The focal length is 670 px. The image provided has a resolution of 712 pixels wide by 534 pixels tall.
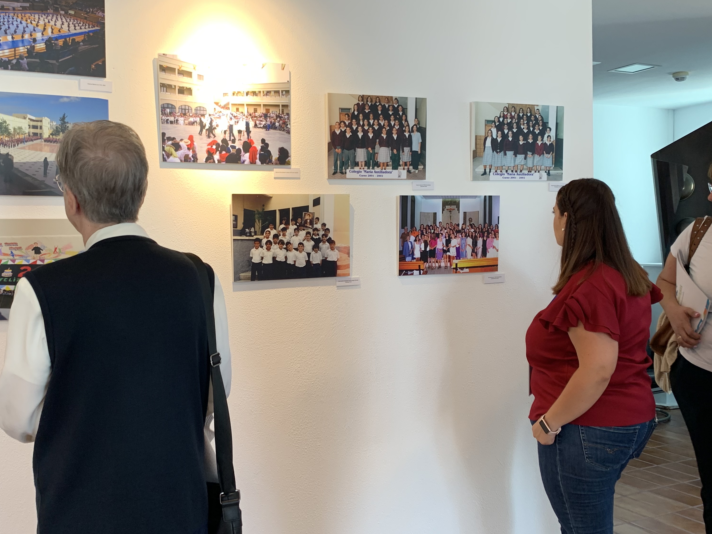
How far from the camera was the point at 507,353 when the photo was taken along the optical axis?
3.12 metres

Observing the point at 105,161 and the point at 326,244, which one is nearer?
the point at 105,161

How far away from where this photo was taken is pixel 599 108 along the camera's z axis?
8436mm

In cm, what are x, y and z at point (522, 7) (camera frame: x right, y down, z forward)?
(75, -117, 311)

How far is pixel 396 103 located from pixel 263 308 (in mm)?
1012

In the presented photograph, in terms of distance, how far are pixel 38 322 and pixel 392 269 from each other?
5.66 ft

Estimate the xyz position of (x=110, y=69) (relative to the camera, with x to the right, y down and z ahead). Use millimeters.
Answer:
(-845, -678, 2260)

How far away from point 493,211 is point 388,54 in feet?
2.73

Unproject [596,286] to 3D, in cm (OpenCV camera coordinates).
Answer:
(75, 6, 215)

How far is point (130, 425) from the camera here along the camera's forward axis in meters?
1.34

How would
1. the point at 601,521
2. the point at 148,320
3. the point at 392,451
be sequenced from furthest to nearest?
the point at 392,451
the point at 601,521
the point at 148,320

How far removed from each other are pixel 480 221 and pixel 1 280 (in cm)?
194

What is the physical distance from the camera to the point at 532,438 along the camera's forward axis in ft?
10.4

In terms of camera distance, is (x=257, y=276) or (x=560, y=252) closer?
(x=257, y=276)

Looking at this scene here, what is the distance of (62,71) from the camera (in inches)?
85.9

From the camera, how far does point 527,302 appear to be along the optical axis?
317 centimetres

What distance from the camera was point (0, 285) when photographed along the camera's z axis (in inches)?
82.3

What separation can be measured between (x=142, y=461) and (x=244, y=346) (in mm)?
1171

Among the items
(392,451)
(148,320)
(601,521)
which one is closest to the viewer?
(148,320)

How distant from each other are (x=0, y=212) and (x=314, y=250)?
1.13 metres

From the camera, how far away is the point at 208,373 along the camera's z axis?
154 centimetres

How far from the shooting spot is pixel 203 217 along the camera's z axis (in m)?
2.43

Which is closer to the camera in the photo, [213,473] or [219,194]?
[213,473]
